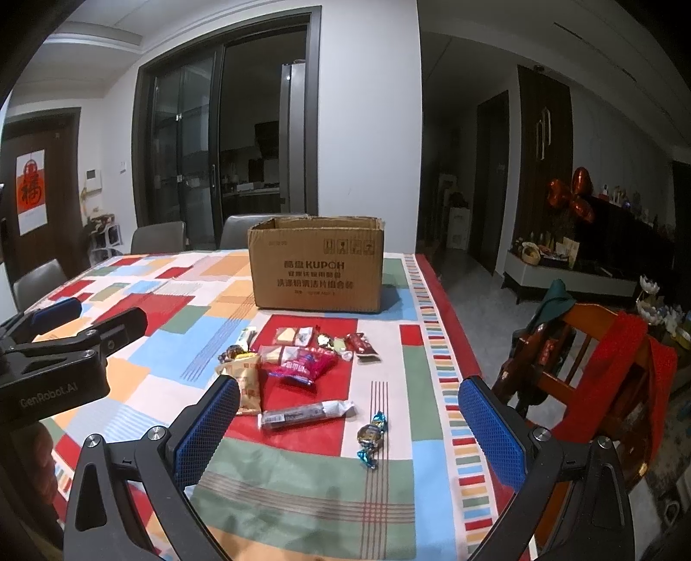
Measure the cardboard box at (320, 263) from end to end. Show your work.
True span ≈ 23.2 cm
Edge pixels: (250, 261), (382, 265)
Span in the image = √((382 - 250)² + (265 - 261)²) = 132 px
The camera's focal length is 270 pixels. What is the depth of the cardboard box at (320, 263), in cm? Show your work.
Distance from the camera = focal length · true span / span in the image = 270 · 23.2 / 132 = 47.5 cm
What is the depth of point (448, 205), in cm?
342.6
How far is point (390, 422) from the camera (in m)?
0.270
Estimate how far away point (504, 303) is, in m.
2.108
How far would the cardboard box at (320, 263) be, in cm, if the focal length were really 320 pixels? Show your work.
Distance from the camera = focal length · true span / span in the image = 320 · 23.2 / 132 = 56.2 cm
